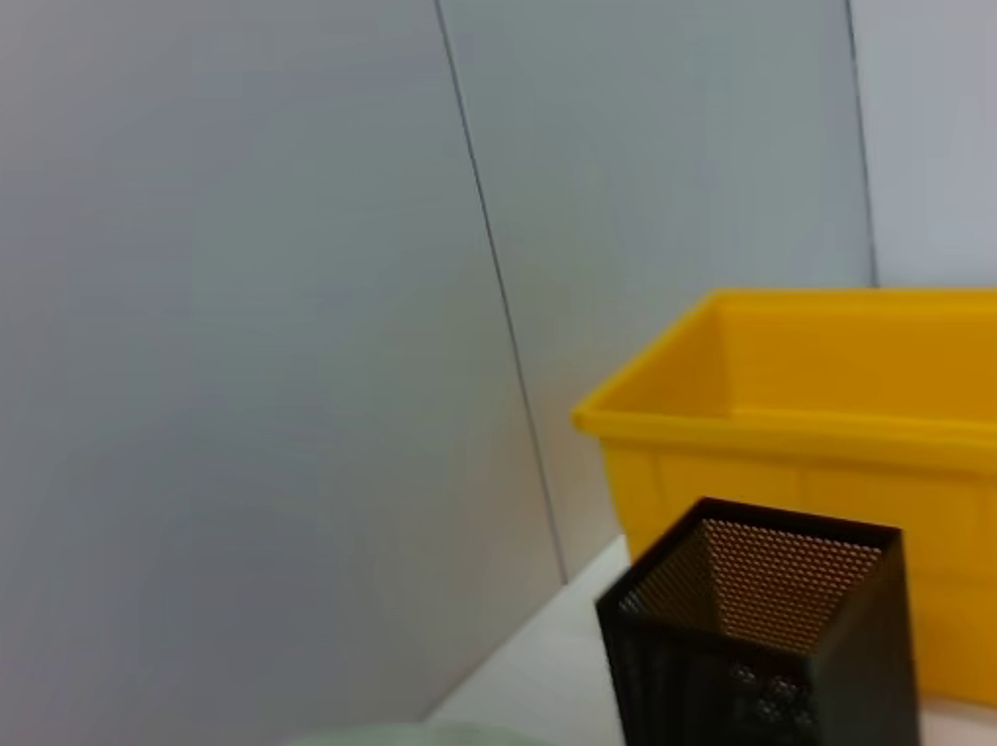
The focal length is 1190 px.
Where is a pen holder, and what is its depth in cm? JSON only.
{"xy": [774, 694], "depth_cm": 34.2}
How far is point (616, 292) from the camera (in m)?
0.608
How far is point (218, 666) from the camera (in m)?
0.431
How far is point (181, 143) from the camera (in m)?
0.403
